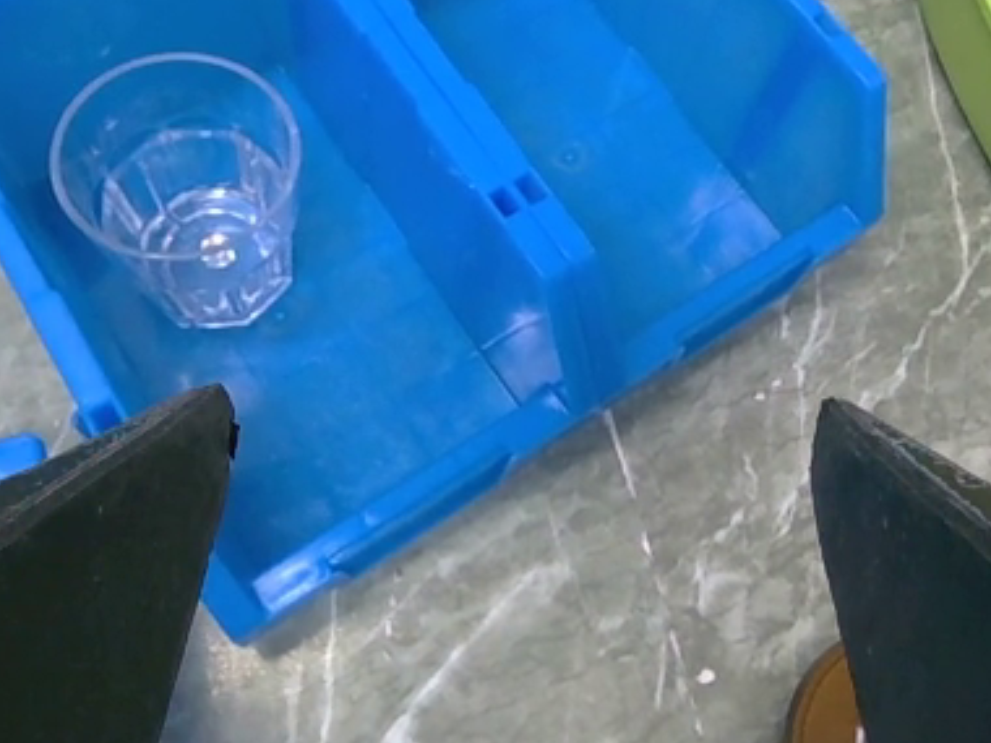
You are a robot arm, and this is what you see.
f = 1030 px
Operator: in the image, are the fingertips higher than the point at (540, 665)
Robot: Yes.
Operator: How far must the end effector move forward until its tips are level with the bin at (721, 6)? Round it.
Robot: About 29 centimeters along the axis.
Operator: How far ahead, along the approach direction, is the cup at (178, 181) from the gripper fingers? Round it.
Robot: Approx. 22 centimeters.
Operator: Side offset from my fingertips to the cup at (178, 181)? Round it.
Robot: 15 centimeters to the left.
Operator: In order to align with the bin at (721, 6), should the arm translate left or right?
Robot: The answer is right.
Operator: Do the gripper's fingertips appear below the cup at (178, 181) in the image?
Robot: Yes.
